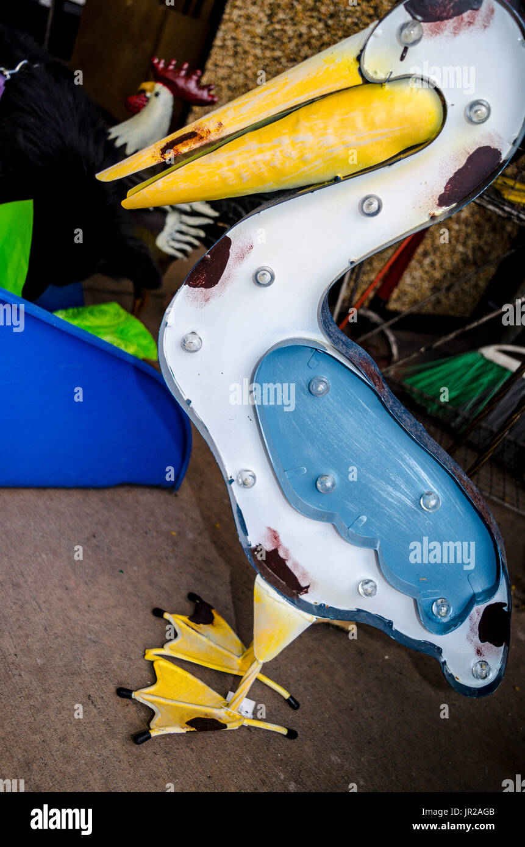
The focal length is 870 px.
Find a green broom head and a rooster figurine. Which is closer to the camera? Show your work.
Green broom head: pixel (455, 382), depth ≈ 178.1 cm
Rooster figurine: pixel (153, 130), depth ≈ 150.0 cm
Depths: 150.0 < 178.1
Answer: rooster figurine
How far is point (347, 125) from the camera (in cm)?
79.6
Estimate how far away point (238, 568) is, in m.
1.28
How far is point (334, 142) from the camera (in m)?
0.80
